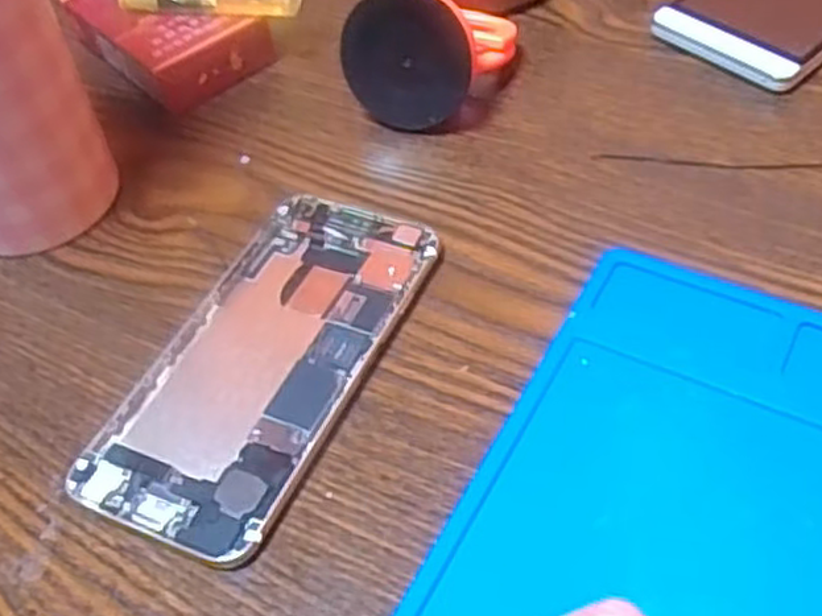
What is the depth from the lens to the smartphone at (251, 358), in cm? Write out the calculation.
Edge pixels: (354, 206), (147, 537)
Actual span parallel to the image plane ≈ 13.0 cm
Span in pixels = √((354 − 147)² + (537 − 206)²) = 390 px
Focal length ≈ 910 px
Depth = focal length × actual span ÷ span in pixels = 910 × 13.0 ÷ 390 = 30.3 cm
